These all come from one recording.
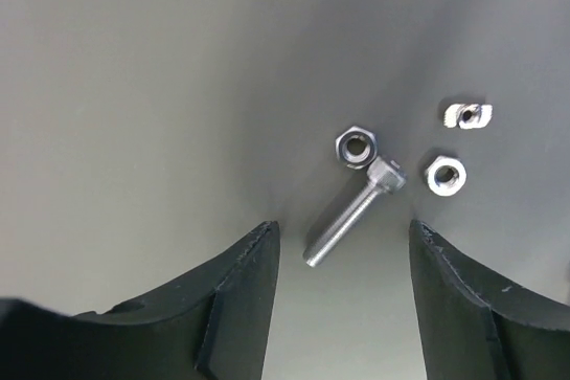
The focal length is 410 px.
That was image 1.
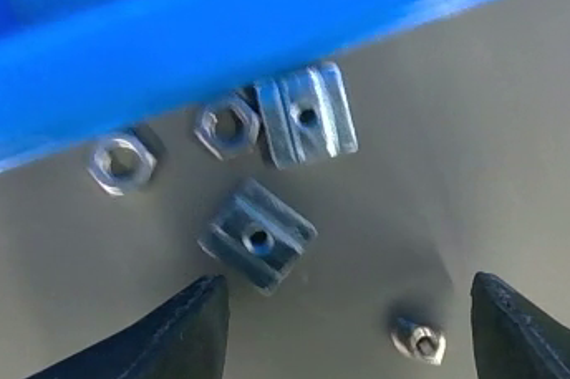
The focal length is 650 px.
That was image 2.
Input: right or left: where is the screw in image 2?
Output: Right.
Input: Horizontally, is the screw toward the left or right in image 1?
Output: Right.
